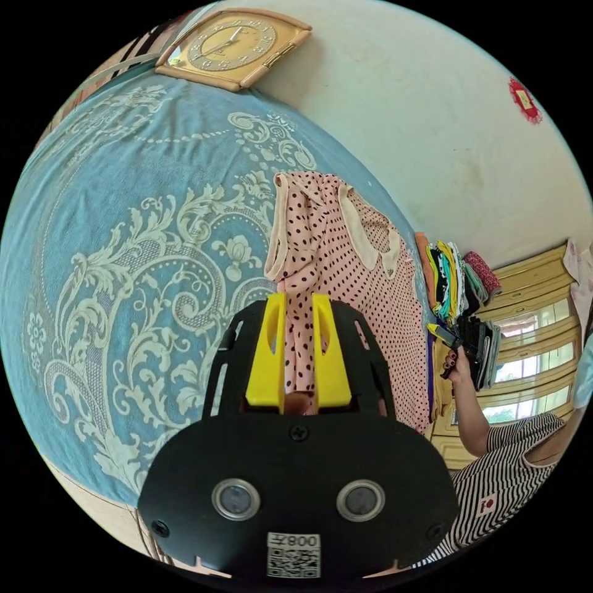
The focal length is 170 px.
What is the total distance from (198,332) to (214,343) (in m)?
0.02

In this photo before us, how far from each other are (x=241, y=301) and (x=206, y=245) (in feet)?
0.24

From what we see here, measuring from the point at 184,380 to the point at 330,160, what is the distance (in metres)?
0.57

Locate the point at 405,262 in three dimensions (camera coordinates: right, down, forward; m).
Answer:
(0.359, -0.132, 0.515)

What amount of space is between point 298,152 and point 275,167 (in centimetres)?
11.4

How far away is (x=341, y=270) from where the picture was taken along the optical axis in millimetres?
289

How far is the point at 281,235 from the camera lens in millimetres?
214

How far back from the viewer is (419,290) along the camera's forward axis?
0.62 meters

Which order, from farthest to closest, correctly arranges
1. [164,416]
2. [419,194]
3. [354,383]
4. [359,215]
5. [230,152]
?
[419,194], [359,215], [230,152], [164,416], [354,383]

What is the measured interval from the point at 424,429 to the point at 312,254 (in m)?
0.64

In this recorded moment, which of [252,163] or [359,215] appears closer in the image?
[252,163]

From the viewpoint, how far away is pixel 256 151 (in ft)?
0.78

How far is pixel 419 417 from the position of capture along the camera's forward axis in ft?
1.28

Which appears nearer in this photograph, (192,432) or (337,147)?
(192,432)

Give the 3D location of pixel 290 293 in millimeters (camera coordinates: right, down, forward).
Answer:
(-11, -11, 209)

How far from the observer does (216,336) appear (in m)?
0.16

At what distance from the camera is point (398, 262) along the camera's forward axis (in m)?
0.47

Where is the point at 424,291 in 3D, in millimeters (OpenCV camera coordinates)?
(582, -49, 683)

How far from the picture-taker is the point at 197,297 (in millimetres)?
153

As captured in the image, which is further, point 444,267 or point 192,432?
point 444,267

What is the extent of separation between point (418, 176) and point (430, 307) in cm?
61.5

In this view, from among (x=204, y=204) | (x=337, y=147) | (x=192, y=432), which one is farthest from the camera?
(x=337, y=147)

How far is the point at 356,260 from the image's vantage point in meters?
0.33
